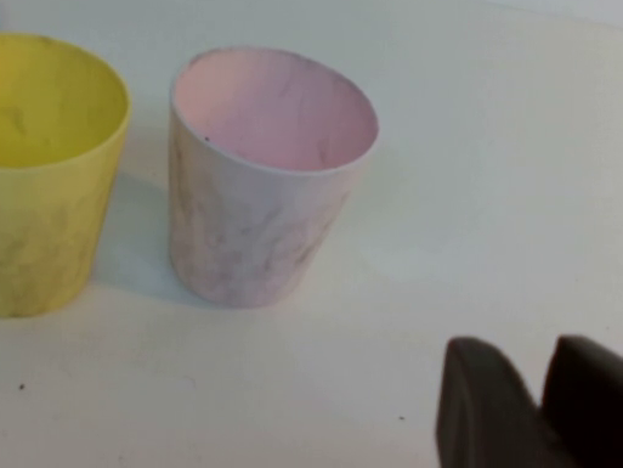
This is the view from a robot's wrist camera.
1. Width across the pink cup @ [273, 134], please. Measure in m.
0.068
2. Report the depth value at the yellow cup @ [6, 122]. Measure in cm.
28.1
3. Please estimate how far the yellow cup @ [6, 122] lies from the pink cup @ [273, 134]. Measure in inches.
4.3
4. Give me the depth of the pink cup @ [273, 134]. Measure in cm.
31.6
